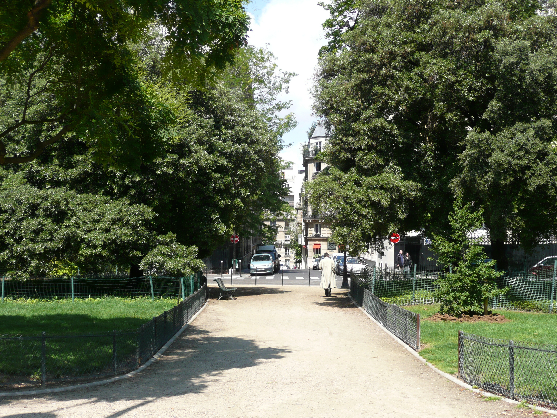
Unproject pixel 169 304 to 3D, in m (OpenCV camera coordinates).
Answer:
(-3.83, 3.38, 17.25)

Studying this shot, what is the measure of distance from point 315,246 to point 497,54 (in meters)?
48.9

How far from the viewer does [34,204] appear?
18266mm

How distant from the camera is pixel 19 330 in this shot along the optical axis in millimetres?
11672

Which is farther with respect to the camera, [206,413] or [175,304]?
[175,304]

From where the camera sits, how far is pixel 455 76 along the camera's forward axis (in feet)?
57.6

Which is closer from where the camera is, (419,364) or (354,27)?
(419,364)

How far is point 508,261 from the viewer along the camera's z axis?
2195 centimetres

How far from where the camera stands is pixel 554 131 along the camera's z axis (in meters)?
16.2

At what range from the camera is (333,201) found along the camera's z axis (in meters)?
18.7

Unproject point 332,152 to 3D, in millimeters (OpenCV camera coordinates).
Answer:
(2246, -2383, 20484)

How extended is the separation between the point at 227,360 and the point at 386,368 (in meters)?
3.12

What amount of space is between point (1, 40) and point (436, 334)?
11051 millimetres

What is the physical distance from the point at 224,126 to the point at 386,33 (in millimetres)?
8238

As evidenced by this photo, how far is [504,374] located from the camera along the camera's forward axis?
7.23 meters

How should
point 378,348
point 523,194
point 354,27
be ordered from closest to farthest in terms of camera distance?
1. point 378,348
2. point 523,194
3. point 354,27

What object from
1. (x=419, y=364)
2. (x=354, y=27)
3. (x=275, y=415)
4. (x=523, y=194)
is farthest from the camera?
(x=354, y=27)

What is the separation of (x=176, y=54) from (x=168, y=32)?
44 centimetres

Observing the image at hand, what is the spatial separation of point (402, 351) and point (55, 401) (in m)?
6.96

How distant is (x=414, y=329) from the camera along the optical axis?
10633 millimetres

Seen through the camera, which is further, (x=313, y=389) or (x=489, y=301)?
(x=489, y=301)

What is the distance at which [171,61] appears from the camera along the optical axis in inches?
400

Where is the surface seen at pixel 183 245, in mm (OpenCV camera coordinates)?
(-4201, 1593, 21625)
